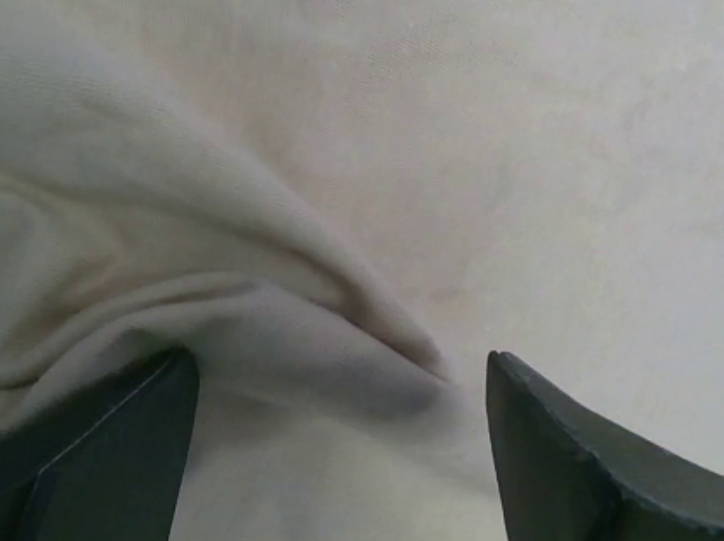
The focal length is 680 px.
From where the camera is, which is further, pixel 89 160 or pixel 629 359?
pixel 629 359

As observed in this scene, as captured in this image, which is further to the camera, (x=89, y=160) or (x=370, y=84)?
(x=370, y=84)

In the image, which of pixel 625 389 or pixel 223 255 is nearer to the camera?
pixel 223 255

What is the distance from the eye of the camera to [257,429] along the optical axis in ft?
0.545

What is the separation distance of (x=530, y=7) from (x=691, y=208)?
0.094m

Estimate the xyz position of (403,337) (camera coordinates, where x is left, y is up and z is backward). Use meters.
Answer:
(-0.011, -0.017, -0.172)

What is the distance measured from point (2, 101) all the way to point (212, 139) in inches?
1.49

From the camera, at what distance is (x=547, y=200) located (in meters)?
0.191

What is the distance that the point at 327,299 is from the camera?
0.160 m

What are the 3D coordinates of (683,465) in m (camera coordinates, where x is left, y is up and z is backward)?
(-0.041, -0.025, -0.086)

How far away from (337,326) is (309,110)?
50 mm

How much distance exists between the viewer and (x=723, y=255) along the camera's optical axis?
23.3 centimetres

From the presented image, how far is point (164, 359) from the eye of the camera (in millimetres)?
135

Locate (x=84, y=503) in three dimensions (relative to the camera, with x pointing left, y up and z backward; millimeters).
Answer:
(37, -31, -92)

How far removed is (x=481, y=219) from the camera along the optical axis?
18.2cm

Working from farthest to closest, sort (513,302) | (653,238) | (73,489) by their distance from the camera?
(653,238)
(513,302)
(73,489)

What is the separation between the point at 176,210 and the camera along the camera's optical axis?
0.457 ft

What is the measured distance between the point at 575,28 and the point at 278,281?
4.24 inches

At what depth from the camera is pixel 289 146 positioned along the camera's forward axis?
6.04 inches

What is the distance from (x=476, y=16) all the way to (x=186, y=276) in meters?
0.096

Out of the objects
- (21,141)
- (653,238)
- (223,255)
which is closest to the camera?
(21,141)

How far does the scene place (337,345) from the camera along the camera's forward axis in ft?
0.519
